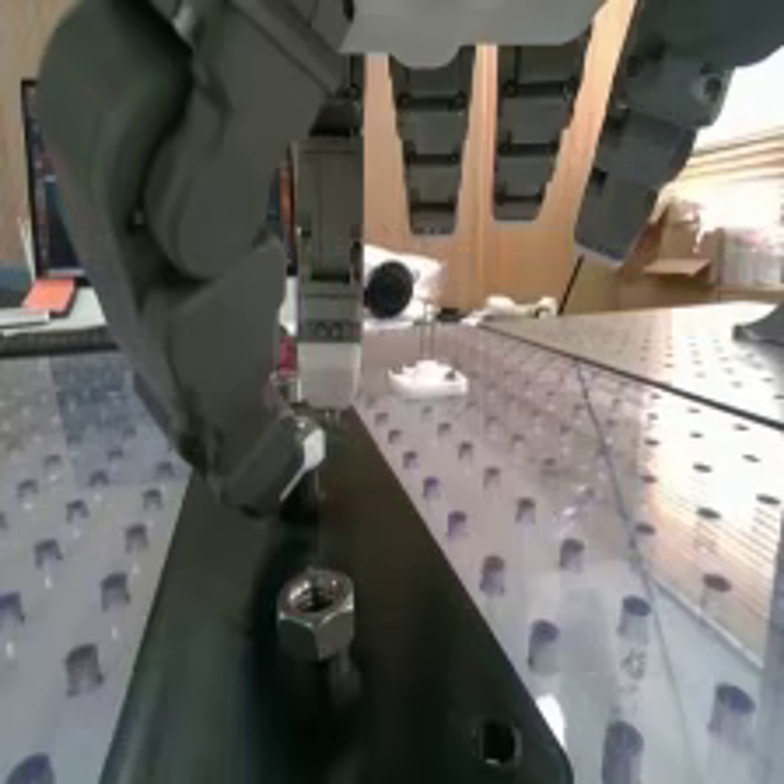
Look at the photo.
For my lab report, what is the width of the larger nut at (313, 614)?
1.2 cm.

